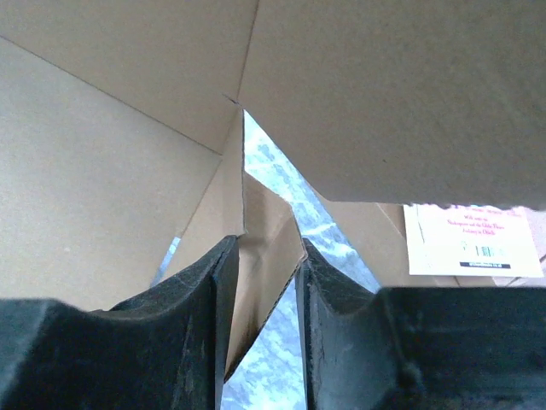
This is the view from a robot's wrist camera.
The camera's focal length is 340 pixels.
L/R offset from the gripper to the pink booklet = 139 mm to the right.
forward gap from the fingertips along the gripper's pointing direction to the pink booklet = 58 mm.
